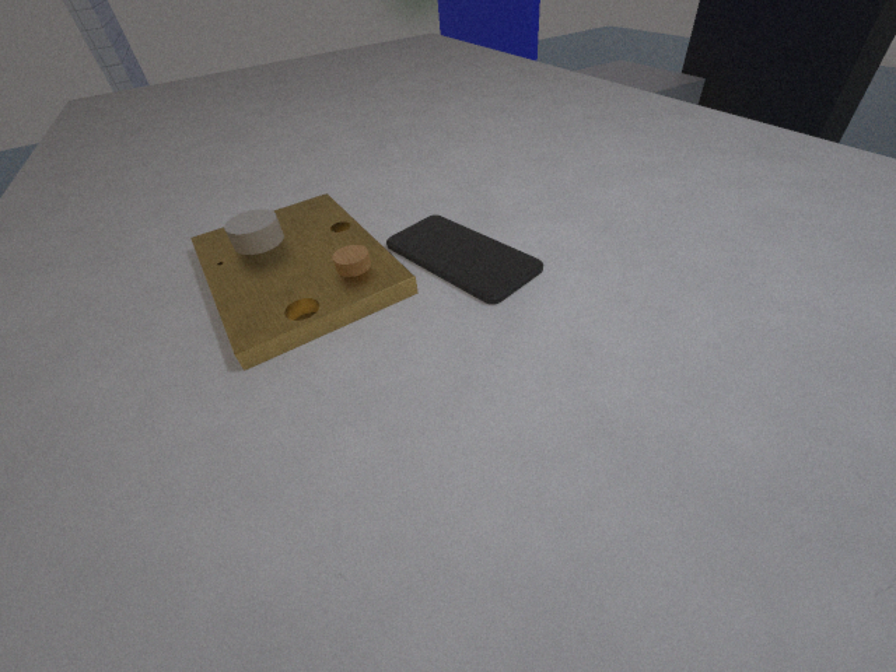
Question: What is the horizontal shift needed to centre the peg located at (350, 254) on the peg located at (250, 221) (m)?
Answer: 0.118m

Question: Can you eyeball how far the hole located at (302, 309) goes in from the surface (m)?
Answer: 0.015m

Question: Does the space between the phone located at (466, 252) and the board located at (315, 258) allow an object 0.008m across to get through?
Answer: Yes

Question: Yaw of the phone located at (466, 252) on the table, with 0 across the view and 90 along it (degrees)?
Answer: 46°

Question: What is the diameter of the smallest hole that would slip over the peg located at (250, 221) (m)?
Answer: 0.048m

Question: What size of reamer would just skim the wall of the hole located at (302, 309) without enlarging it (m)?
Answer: 0.028m

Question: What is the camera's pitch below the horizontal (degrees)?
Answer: 43°

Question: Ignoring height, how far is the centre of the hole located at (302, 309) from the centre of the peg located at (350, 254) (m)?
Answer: 0.064m

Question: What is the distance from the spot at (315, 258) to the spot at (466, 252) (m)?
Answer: 0.139m

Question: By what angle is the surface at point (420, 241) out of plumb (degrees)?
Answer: 90°

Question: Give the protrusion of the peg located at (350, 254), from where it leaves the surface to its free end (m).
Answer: 0.013m

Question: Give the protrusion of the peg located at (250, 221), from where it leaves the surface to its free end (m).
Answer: 0.022m

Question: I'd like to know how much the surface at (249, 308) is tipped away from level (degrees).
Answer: 0°

